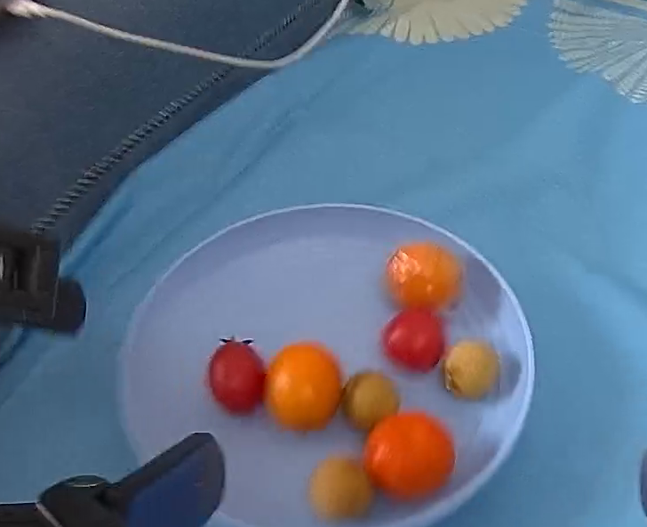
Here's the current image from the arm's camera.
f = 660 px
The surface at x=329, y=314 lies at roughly 34.6 centimeters from the camera.
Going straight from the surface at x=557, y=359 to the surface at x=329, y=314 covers 12.0 centimeters.
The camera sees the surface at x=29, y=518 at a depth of 8.3 centimeters.
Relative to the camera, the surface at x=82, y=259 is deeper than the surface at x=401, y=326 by 8.3 centimeters.
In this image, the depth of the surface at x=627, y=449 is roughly 28.1 centimeters.
